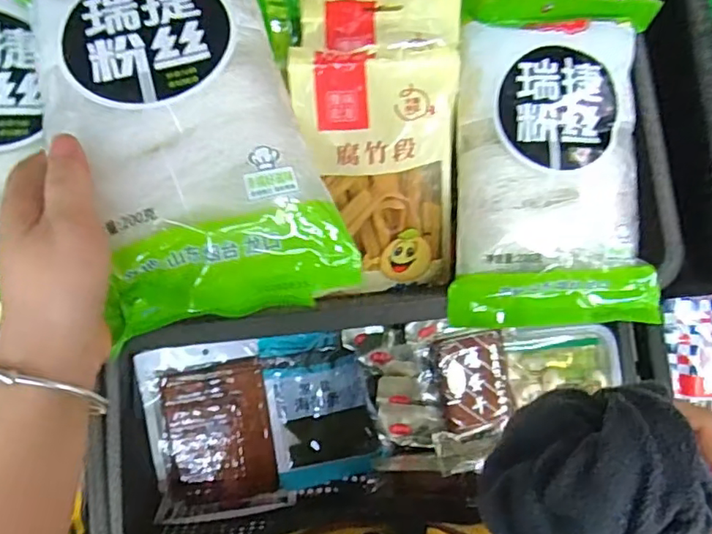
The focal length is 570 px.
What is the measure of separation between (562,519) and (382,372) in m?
0.388

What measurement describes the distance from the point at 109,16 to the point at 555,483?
0.336 meters

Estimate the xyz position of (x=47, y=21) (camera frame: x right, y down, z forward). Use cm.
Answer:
(-17.5, -13.9, 32.2)

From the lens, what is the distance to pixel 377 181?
17.78 inches

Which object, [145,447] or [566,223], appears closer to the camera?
[566,223]

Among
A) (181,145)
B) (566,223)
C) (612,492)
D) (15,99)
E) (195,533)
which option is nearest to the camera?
(612,492)

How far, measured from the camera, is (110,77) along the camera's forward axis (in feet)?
1.012

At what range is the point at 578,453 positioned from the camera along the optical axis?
0.824 feet

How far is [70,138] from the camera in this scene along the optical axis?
292 millimetres

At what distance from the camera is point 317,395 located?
684mm

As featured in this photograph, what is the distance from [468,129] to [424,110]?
1.95 inches

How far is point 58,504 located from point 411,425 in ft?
1.336

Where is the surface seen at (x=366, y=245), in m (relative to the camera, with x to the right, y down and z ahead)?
(0.008, -0.017, 0.464)

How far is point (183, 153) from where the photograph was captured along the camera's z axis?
0.983 feet

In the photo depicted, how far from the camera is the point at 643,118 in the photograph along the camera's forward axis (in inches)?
18.28

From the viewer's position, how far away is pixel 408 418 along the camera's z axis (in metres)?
0.617

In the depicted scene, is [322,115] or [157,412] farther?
[157,412]

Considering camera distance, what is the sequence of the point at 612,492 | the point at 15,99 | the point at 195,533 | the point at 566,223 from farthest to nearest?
the point at 195,533 > the point at 566,223 > the point at 15,99 > the point at 612,492

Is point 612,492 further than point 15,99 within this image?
No

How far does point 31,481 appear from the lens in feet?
0.838

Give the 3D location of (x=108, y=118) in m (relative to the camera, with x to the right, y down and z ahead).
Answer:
(-0.131, -0.079, 0.301)

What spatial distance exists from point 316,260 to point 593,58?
278mm

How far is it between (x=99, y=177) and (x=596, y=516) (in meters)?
0.281
